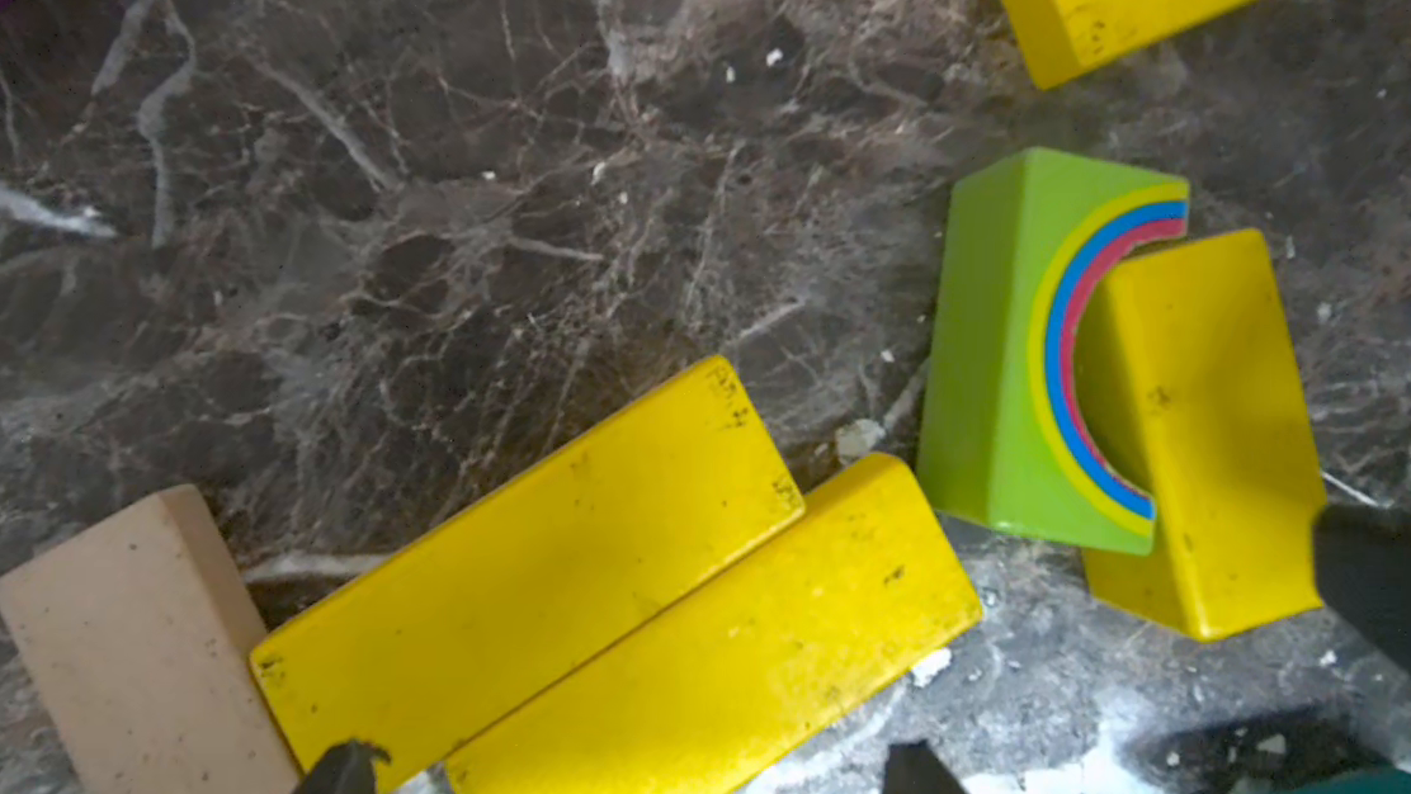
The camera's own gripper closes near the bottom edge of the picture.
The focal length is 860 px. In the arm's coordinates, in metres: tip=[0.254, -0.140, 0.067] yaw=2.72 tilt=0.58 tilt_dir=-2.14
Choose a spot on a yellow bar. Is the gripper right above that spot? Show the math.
Yellow bar: pixel (749, 669)
Spot straight below the gripper: (599, 665)
Error right in the picture ≈ 0.025 m
Error up in the picture ≈ -0.001 m
Picture right, in the arm's axes = (cos(yaw), sin(yaw)) = (cos(2.72), sin(2.72)) = (-0.912, 0.409)
Picture up, in the arm's axes = (-sin(yaw), cos(yaw)) = (-0.409, -0.912)
Move = error right × picture right + error up × picture up = 0.025 × (-0.912, 0.409) + (-0.001) × (-0.409, -0.912) = (-0.022, 0.011) m
New position = tip + move = (0.254, -0.140) + (-0.022, 0.011) = (0.232, -0.129) m
Distance to move = √((-0.022)² + 0.011²) = 0.025 m
Lined up (within 0.02 m)? 0.025 ≥ 0.02, so no
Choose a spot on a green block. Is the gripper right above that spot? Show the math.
Green block: pixel (1053, 213)
Spot straight below the gripper: (599, 665)
Error right in the picture ≈ 0.072 m
Error up in the picture ≈ 0.069 m
Picture right, in the arm's axes = (cos(yaw), sin(yaw)) = (cos(2.72), sin(2.72)) = (-0.912, 0.409)
Picture up, in the arm's axes = (-sin(yaw), cos(yaw)) = (-0.409, -0.912)
Move = error right × picture right + error up × picture up = 0.072 × (-0.912, 0.409) + 0.069 × (-0.409, -0.912) = (-0.094, -0.033) m
New position = tip + move = (0.254, -0.140) + (-0.094, -0.033) = (0.160, -0.173) m
Distance to move = √((-0.094)² + (-0.033)²) = 0.100 m
Lined up (within 0.02 m)? 0.100 ≥ 0.02, so no
